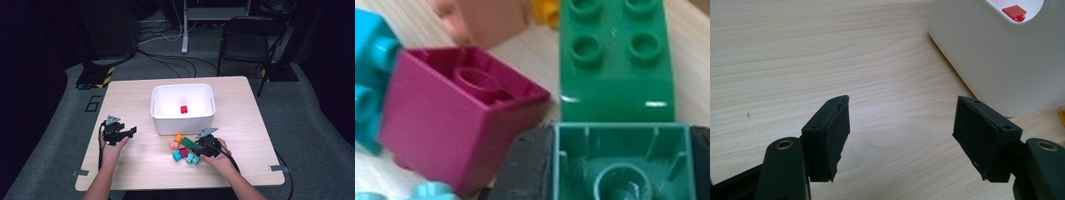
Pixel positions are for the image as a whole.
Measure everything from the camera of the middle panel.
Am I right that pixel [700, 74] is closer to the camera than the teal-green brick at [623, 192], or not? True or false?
False
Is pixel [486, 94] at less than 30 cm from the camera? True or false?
True
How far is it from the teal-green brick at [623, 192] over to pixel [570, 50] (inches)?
About 1.7 in apart.
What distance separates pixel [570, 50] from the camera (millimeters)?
It's roughly 121 mm from the lens.
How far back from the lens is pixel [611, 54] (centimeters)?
The camera is 12.5 cm from pixel [611, 54].
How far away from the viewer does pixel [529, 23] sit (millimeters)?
The depth is 158 mm.
